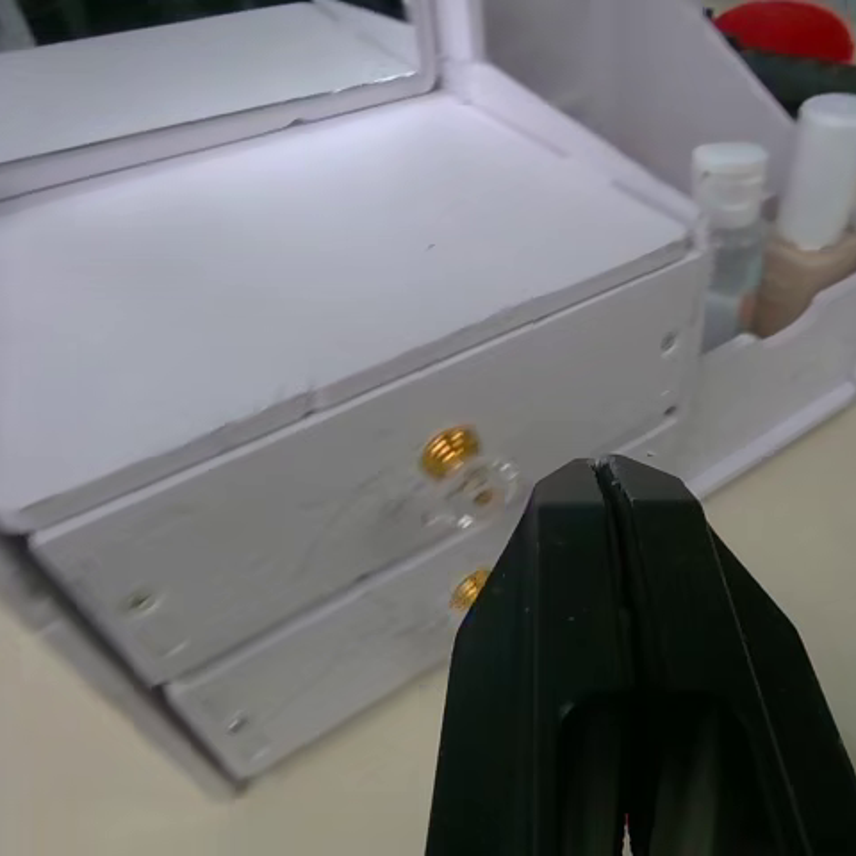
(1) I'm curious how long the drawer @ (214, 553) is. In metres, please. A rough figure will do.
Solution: 0.15 m
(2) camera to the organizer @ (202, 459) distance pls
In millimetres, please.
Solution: 125 mm
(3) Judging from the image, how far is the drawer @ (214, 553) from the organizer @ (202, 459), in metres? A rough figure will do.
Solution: 0.02 m
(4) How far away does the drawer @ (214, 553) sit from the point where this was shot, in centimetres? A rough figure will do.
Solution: 14 cm
